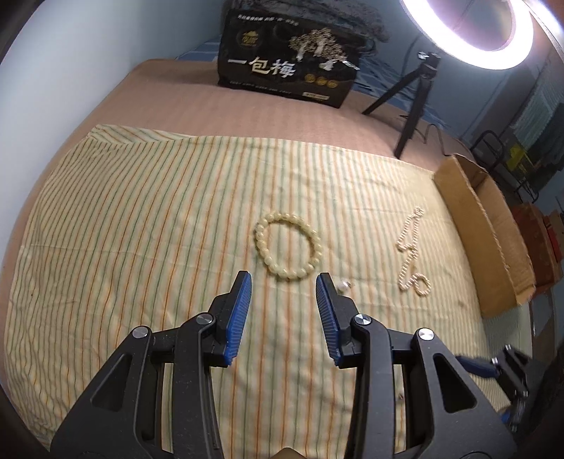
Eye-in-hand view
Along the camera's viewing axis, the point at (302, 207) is 210 mm out.
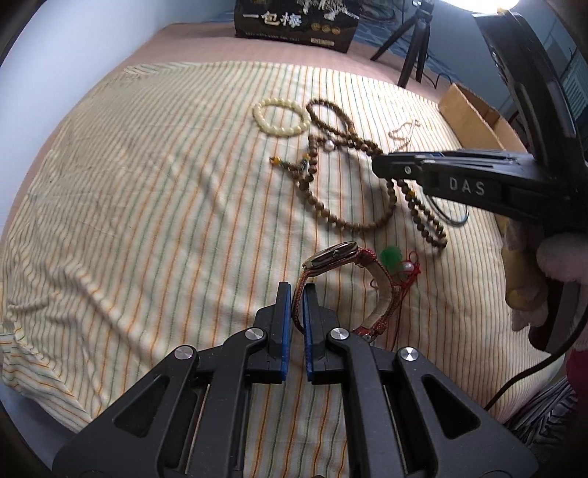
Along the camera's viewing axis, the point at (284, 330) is 83 mm out.
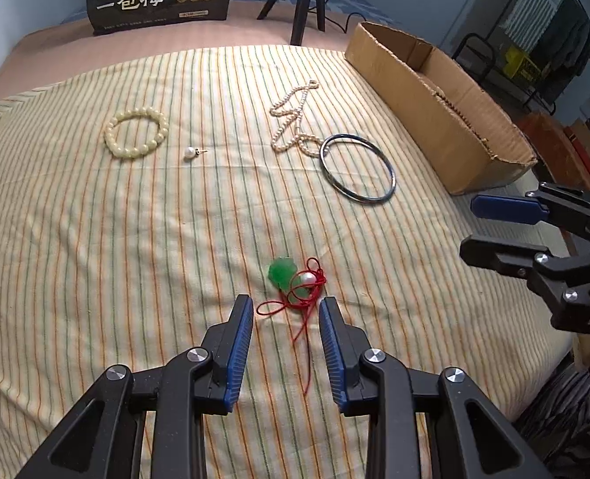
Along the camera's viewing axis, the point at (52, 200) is 140 mm out.
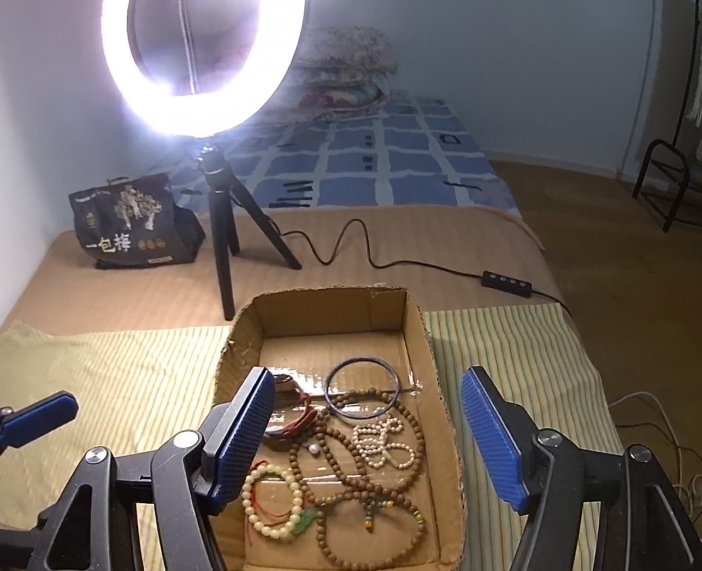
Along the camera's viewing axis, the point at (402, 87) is 1340 mm out.
